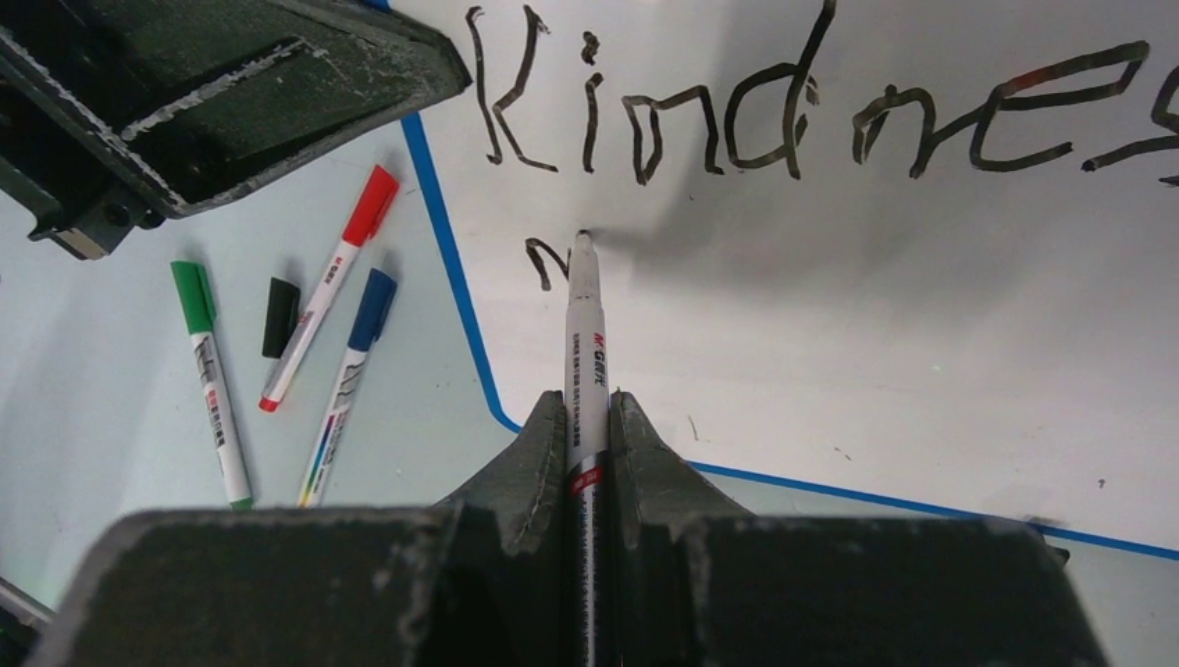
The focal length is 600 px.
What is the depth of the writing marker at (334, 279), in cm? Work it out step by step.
True size ≈ 14.0 cm
Opposite edges: (269, 410), (388, 174)
Size in pixels = √((388 - 269)² + (410 - 174)²) = 264 px
Depth = focal length · true size / size in pixels = 600 · 14.0 / 264 = 31.8 cm
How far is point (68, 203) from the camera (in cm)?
14.0
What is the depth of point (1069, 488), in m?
0.214
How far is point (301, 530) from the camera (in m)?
0.035
